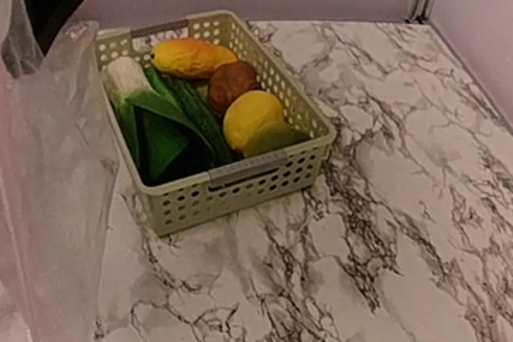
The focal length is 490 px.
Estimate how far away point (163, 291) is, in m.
0.450
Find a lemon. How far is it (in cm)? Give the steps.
Position in the image: (256, 109)
Opposite edges: (225, 135), (276, 98)
Span in the image = √((276 − 225)² + (135 − 98)²) = 63 px
Physical span ≈ 7.1 cm
Depth = focal length × physical span / span in the image = 490 × 7.1 / 63 = 55.2 cm
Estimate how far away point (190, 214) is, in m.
0.480
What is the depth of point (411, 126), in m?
0.661
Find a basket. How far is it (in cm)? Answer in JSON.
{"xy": [191, 201], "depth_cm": 46.5}
